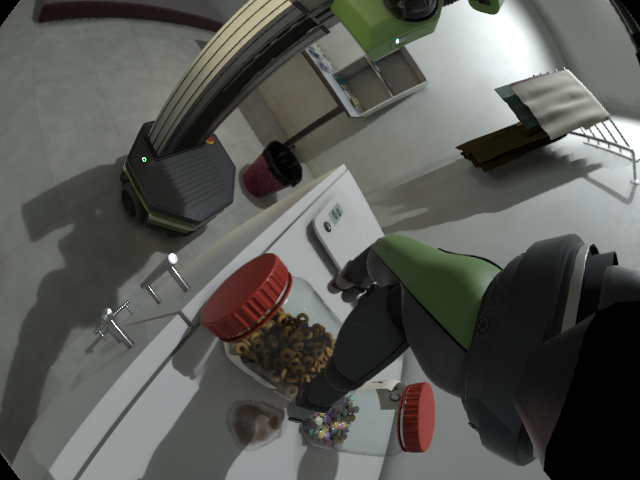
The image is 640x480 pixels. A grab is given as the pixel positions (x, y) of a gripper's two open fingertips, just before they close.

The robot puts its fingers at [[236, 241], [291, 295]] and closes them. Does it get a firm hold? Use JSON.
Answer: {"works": true}

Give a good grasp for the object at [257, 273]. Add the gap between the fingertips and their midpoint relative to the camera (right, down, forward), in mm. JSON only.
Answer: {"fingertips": [[230, 249], [268, 340]], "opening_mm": 73, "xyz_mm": [-51, 41, 158]}

